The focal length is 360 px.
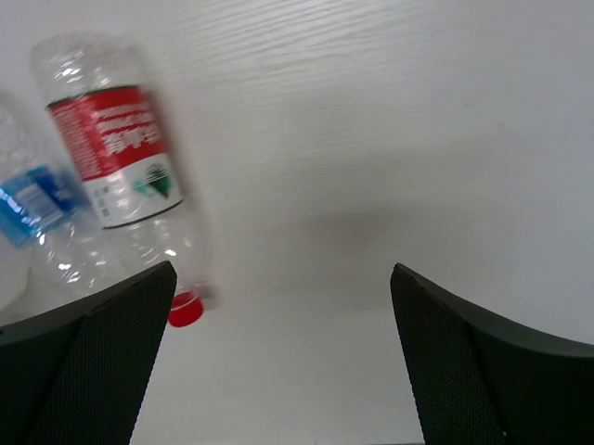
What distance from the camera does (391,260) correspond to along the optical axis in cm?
31.2

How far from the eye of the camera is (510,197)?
0.925ft

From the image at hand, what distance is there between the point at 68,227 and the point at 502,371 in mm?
371

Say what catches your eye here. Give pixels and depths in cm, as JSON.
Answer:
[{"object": "red-labelled bottle", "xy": [121, 158], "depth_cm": 24.7}, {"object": "blue-labelled bottle", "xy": [37, 199], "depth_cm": 27.5}]

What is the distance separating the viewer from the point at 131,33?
0.271m

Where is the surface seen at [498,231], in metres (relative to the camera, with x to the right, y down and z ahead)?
(0.163, 0.003, 0.292)

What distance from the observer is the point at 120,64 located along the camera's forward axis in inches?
10.40

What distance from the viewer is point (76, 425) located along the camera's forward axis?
0.085m

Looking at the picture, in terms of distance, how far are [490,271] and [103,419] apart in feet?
0.987

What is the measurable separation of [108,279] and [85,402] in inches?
11.68

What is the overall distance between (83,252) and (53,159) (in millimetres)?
89

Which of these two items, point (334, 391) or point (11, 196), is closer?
point (11, 196)

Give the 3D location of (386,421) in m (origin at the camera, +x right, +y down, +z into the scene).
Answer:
(0.094, 0.203, 0.378)

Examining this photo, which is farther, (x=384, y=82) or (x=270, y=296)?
(x=270, y=296)

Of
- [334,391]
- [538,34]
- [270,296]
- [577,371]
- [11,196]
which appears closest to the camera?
[577,371]

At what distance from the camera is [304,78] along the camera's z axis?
0.881 feet

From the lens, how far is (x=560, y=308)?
311 millimetres

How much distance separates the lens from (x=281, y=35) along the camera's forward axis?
0.260 m
